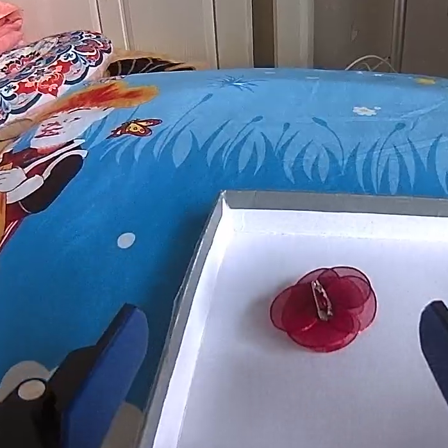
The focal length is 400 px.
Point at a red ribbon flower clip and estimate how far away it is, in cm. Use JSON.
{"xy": [329, 305], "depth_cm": 17.2}
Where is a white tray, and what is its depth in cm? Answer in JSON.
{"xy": [269, 438], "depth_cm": 14.5}
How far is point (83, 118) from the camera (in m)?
0.352
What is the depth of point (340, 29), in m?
0.731
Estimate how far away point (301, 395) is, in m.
0.160
